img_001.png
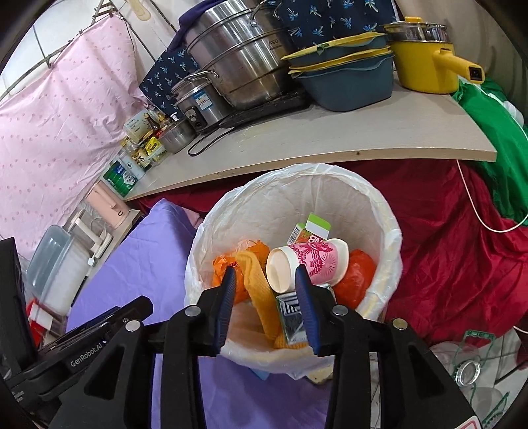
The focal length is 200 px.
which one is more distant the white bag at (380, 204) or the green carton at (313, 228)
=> The green carton.
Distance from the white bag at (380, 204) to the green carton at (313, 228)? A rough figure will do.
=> 114 millimetres.
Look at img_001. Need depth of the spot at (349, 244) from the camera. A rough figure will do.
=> 310 millimetres.
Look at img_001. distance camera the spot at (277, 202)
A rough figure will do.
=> 323 millimetres.
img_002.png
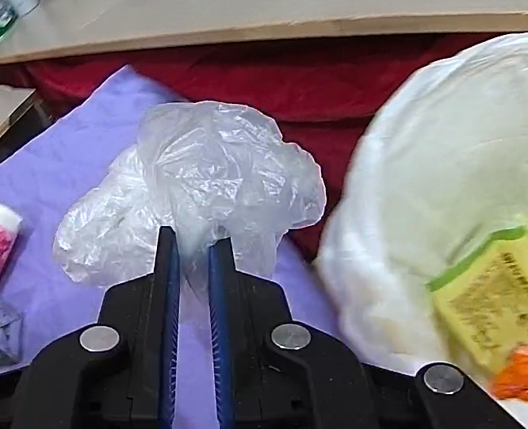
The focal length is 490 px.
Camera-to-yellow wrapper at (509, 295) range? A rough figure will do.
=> 340 millimetres.
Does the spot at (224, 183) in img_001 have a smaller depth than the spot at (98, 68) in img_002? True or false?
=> True.
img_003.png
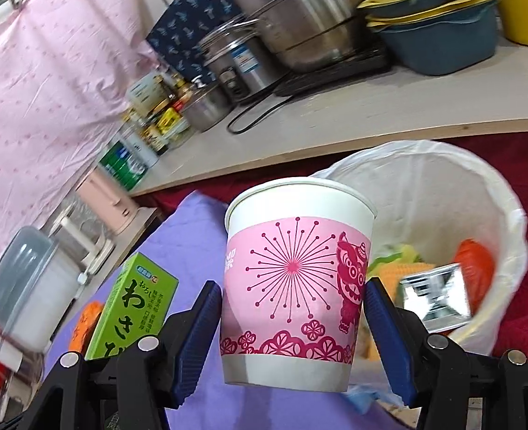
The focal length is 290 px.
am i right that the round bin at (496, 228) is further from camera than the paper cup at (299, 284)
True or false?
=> True.
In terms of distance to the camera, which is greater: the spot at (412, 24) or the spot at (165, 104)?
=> The spot at (165, 104).
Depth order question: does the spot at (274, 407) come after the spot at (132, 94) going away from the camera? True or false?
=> False.
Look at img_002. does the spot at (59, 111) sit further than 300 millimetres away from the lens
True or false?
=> True.
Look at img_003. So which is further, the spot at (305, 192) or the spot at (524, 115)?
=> The spot at (524, 115).
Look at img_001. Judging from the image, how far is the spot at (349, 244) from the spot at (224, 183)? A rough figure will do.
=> 406 millimetres.
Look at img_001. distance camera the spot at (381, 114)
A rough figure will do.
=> 278 millimetres.
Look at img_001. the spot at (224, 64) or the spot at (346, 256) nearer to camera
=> The spot at (346, 256).
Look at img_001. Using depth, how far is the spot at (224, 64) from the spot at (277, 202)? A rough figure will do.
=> 389 millimetres.
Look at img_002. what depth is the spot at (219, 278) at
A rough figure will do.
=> 103 millimetres.
